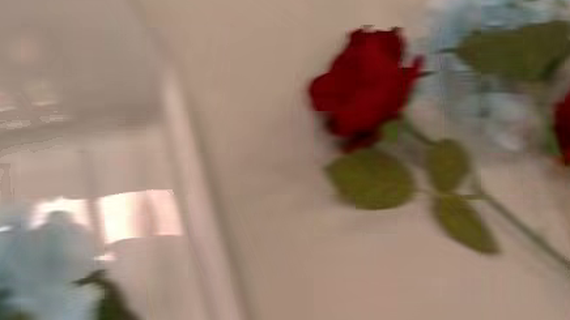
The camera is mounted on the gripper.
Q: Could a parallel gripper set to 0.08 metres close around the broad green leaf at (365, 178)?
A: Yes
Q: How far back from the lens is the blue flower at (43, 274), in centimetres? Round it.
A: The range from the camera to the blue flower at (43, 274) is 31 centimetres.
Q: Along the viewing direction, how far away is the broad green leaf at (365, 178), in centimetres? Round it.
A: The broad green leaf at (365, 178) appears at a camera distance of 37 centimetres.
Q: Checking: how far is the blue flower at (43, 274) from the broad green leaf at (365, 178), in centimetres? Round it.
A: The distance separating the blue flower at (43, 274) and the broad green leaf at (365, 178) is roughly 22 centimetres.
